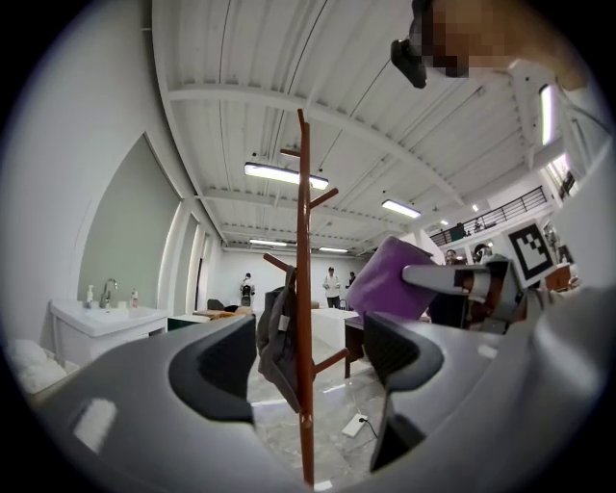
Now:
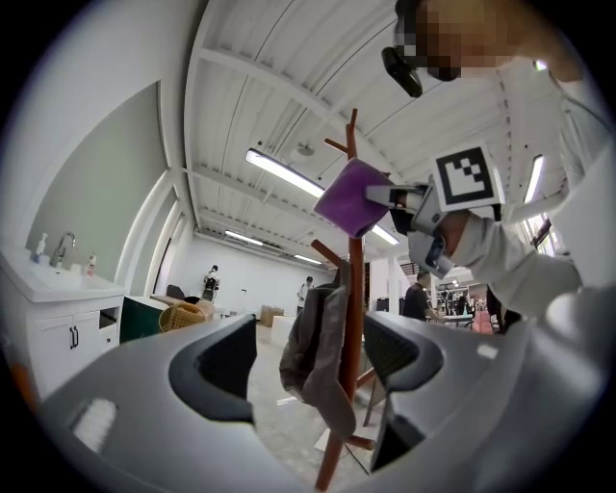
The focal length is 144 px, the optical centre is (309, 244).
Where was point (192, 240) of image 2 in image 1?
[222, 255]
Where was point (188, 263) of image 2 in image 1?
[223, 276]
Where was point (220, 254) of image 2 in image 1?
[251, 262]
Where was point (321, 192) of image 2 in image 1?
[325, 183]
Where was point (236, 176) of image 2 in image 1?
[244, 189]
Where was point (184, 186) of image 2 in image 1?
[201, 210]
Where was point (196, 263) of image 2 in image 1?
[230, 274]
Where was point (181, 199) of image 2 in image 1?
[202, 222]
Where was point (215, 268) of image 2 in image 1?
[248, 275]
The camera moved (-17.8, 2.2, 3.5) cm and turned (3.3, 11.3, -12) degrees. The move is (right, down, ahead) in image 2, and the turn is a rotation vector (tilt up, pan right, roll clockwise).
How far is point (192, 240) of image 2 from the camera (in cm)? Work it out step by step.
In image 1: (222, 255)
Lens distortion: too large to triangulate
Estimated depth ≈ 362.4 cm
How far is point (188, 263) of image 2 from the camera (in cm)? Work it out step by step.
In image 1: (223, 276)
Lens distortion: too large to triangulate
Estimated depth ≈ 344.5 cm
